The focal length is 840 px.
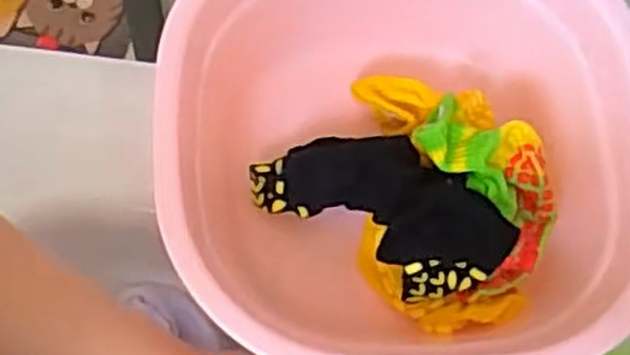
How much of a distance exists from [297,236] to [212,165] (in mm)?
70

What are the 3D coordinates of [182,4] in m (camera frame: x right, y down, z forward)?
(-0.075, -0.097, 0.464)

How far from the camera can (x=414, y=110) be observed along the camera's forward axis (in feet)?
1.739

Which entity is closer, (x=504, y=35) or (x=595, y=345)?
(x=595, y=345)

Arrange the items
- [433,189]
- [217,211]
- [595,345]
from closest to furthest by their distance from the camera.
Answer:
[595,345], [433,189], [217,211]

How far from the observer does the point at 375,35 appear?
1.845 ft

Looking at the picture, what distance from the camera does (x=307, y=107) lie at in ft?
1.873

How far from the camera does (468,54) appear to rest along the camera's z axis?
0.564 metres

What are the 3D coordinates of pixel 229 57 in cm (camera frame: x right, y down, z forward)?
(-5.4, -7.6, 52.4)

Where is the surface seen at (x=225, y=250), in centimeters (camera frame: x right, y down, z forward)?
(-5.5, 4.5, 51.5)

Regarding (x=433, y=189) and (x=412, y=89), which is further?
(x=412, y=89)

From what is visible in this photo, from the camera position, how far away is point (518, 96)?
22.22 inches

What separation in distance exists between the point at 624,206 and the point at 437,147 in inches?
4.39

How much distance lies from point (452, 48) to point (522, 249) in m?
0.146

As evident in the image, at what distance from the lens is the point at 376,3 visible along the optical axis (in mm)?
546

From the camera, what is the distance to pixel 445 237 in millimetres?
470

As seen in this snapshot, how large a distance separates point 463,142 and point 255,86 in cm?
14.3

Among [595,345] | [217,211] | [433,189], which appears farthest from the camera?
[217,211]

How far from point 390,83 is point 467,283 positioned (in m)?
0.142

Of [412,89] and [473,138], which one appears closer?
[473,138]

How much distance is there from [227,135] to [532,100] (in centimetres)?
20.3

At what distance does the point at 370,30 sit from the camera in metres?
0.559

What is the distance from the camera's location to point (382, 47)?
1.862 feet
